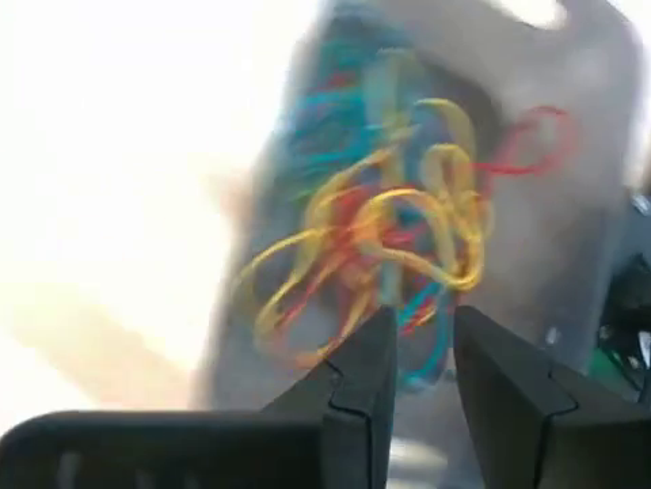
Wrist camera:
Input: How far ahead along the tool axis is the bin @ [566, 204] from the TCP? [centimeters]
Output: 18.0 cm
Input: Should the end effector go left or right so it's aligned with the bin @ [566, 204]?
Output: right
